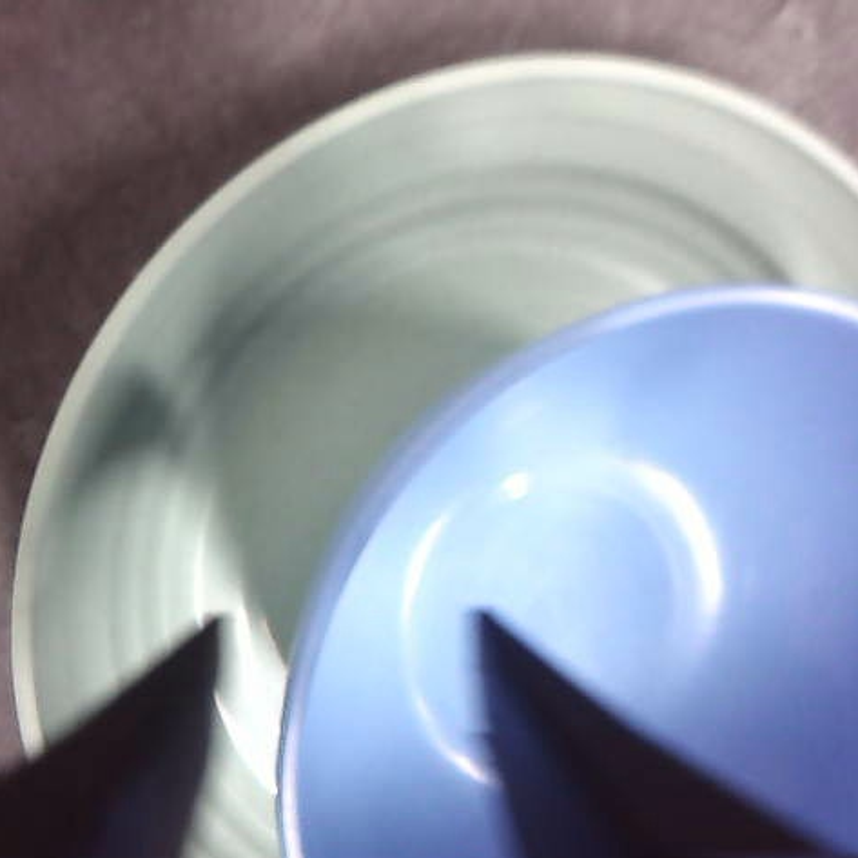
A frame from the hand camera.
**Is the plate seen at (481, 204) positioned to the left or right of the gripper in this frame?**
Right.

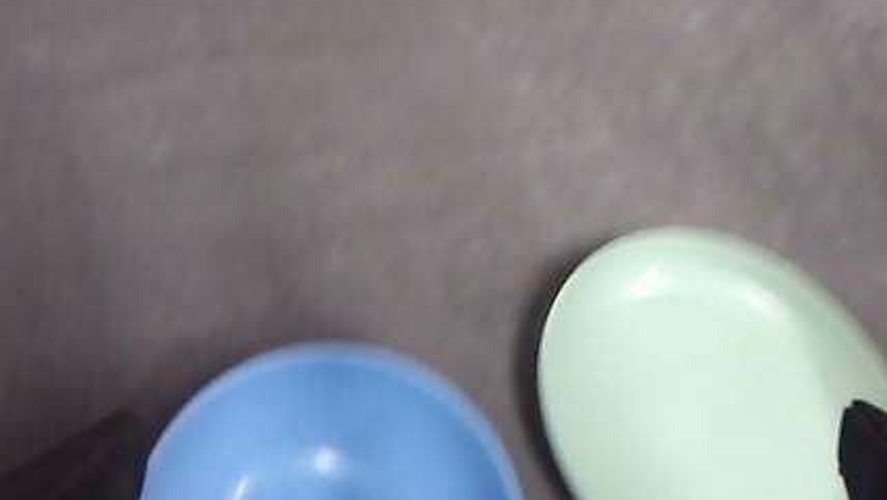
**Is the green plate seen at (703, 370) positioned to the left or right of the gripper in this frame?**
Right.

